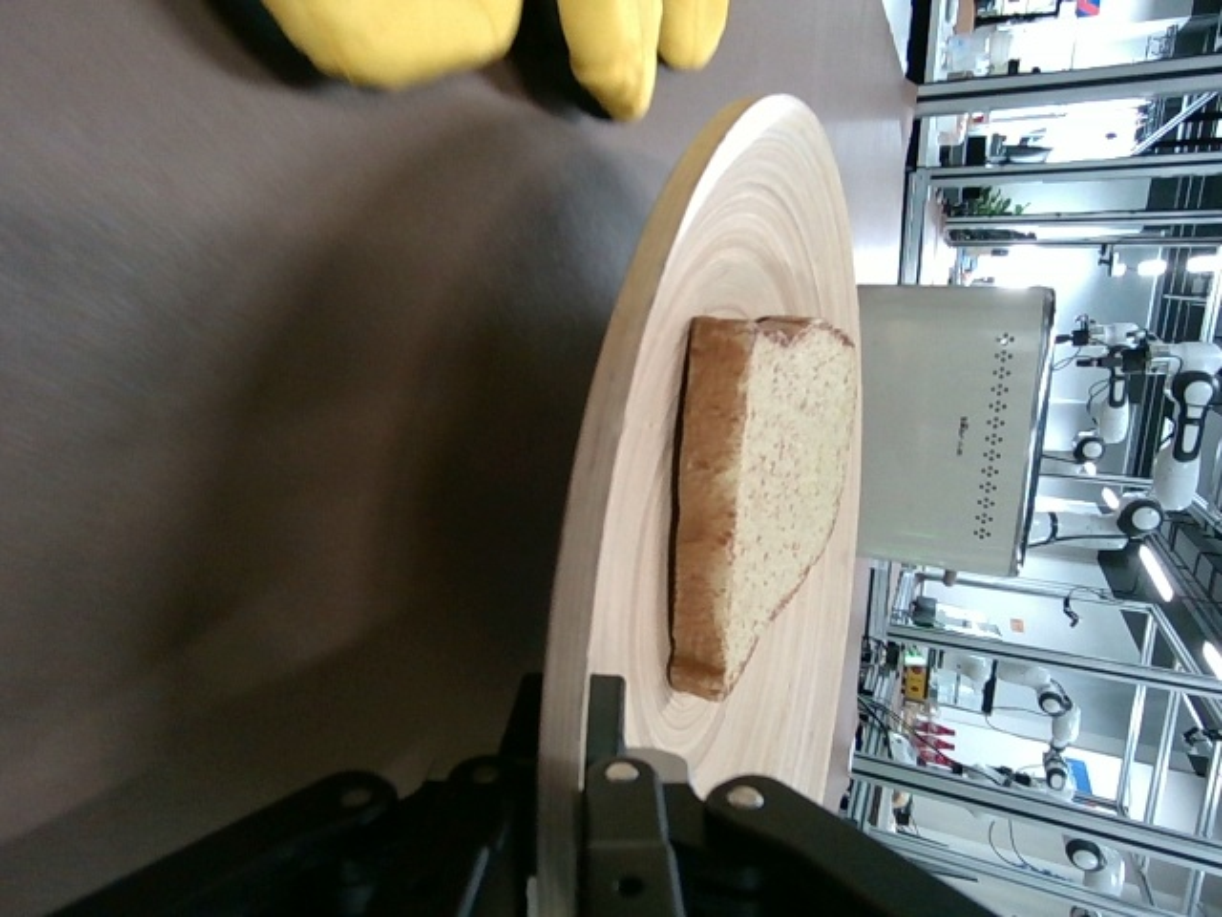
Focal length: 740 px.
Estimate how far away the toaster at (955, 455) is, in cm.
62.5
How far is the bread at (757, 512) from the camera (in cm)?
23.6
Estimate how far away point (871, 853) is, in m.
0.098
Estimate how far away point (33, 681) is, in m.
0.102
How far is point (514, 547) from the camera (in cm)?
21.5
